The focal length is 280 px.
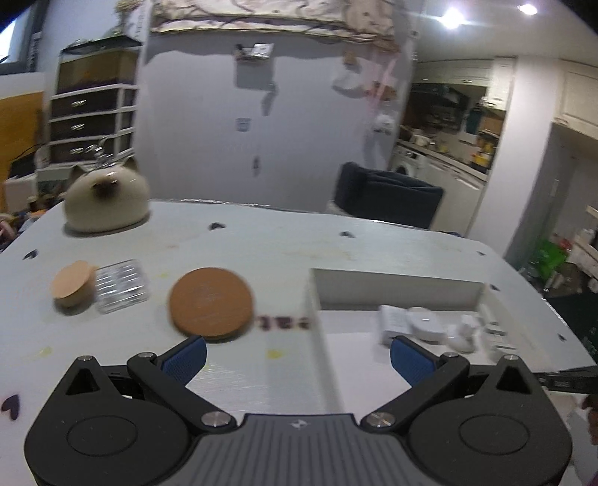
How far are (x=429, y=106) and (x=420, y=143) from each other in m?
0.847

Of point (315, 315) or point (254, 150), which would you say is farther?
point (254, 150)

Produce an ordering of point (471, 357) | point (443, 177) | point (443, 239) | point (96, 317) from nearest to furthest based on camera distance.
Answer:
point (96, 317) < point (471, 357) < point (443, 239) < point (443, 177)

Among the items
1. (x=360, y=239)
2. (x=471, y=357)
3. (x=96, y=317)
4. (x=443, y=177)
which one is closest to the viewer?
(x=96, y=317)

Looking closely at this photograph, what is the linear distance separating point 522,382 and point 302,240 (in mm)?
445

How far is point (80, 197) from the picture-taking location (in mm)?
346

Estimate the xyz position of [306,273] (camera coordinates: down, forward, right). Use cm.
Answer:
(0.1, 41.2, 1.1)

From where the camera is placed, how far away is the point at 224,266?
0.387 meters

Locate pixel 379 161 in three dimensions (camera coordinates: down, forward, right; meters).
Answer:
(-0.506, 1.160, 0.367)

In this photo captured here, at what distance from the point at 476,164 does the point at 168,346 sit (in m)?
2.352

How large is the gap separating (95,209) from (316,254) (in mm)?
388

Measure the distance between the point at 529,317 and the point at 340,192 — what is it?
1.983 feet

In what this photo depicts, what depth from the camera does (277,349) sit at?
0.282 metres

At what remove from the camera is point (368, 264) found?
1.538 ft

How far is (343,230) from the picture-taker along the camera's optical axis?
0.569 metres

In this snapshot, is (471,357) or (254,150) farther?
(254,150)

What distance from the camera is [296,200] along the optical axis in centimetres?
120.9

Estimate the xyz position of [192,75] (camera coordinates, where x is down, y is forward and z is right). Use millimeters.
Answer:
(-775, 838, -417)

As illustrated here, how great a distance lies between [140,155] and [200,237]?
0.866 meters

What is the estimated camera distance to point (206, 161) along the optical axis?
3.471 ft

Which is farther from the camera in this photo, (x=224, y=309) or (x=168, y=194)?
(x=168, y=194)

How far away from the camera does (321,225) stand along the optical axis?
0.568m

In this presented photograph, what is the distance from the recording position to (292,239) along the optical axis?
0.496m
